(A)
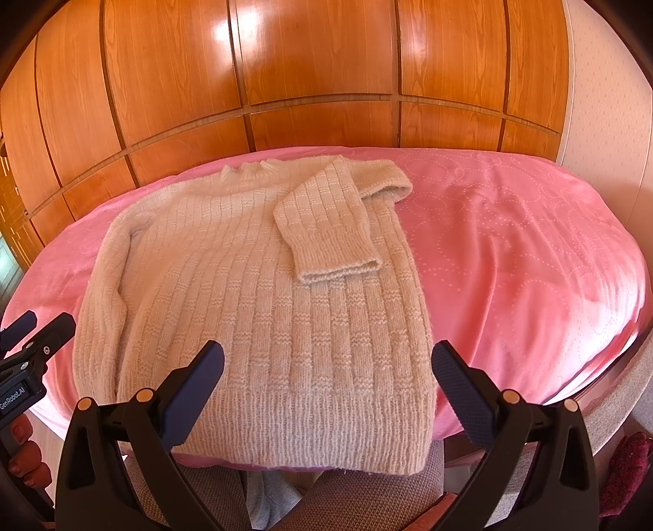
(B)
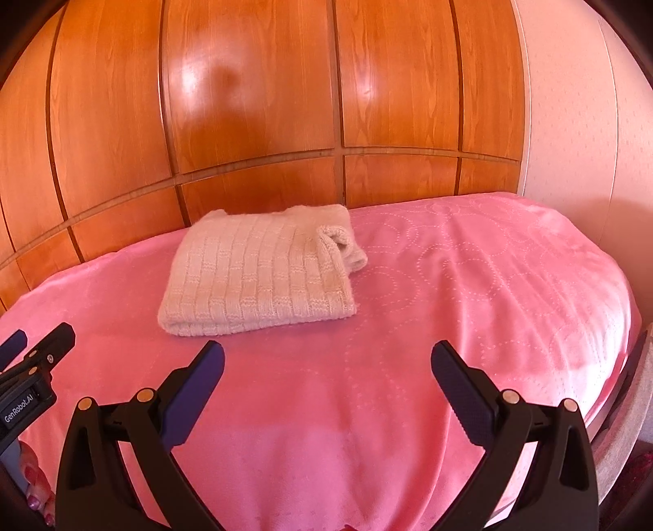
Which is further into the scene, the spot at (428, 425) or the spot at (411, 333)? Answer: The spot at (411, 333) is deeper.
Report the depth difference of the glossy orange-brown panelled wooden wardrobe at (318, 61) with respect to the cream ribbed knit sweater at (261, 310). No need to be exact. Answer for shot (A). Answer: The gap is 8 in.
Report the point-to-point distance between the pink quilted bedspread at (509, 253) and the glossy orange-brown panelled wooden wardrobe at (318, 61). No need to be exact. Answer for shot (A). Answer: Best guess: 22 in.
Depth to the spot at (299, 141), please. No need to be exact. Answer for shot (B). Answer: Looks like 20 in.
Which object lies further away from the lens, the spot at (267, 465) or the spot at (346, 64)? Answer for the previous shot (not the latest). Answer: I'd go with the spot at (346, 64).
